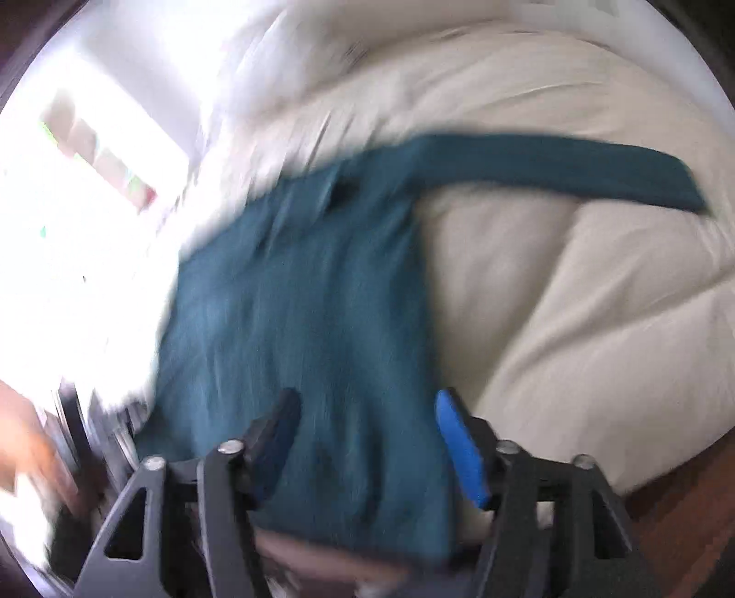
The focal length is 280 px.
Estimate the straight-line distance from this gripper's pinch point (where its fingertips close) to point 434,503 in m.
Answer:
0.086

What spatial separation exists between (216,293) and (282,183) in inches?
9.11

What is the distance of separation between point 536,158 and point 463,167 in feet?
0.271

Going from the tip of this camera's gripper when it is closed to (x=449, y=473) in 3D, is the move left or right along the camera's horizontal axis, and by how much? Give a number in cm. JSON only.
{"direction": "right", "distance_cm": 4.9}

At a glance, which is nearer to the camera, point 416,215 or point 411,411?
point 411,411

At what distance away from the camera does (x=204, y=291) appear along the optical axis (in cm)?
39.2

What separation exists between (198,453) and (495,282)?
13.15 inches

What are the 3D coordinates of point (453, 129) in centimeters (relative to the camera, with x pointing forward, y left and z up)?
(32.8, -12.4, 27.3)

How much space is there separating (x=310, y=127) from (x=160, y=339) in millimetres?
618

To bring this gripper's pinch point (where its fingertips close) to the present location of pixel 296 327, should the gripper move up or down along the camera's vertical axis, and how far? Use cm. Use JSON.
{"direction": "up", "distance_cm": 2.8}

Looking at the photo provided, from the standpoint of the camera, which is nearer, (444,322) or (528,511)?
(528,511)

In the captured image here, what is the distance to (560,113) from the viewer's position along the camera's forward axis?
0.859ft

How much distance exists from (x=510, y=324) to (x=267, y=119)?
131.4cm

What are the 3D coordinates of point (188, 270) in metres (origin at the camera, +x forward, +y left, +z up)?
(0.472, 0.356, 0.095)

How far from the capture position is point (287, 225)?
35.8cm

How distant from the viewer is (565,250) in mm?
181

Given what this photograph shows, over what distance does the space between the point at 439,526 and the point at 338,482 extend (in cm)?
7.6

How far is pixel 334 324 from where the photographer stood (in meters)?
0.240

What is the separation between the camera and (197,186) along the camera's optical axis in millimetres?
889

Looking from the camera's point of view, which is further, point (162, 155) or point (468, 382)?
point (162, 155)

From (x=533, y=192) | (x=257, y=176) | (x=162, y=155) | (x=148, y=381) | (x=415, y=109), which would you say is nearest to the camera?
(x=533, y=192)

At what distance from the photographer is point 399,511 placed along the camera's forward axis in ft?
0.485

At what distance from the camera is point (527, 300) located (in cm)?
18.1

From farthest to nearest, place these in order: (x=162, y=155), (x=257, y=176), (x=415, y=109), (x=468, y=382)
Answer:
1. (x=162, y=155)
2. (x=257, y=176)
3. (x=415, y=109)
4. (x=468, y=382)

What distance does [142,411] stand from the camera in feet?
1.019

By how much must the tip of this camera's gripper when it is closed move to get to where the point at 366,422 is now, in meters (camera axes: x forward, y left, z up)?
(0.059, 0.002, -0.036)

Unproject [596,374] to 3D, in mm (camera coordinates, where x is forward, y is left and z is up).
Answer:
(128, -139, -34)
